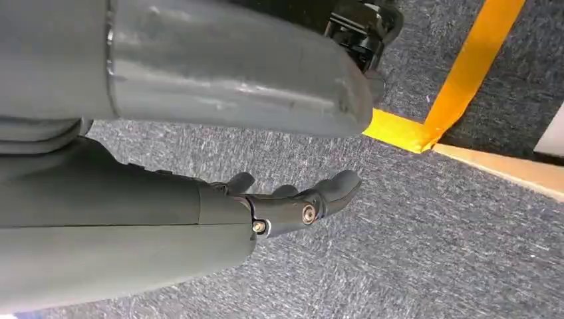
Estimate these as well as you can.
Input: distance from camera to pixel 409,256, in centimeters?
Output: 62.7
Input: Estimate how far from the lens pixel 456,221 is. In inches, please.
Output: 23.2
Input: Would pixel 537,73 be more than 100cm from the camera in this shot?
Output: No
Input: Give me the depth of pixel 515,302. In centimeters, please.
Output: 57.1
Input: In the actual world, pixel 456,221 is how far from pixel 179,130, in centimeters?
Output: 69.9
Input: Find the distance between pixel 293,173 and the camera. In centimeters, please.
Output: 69.3
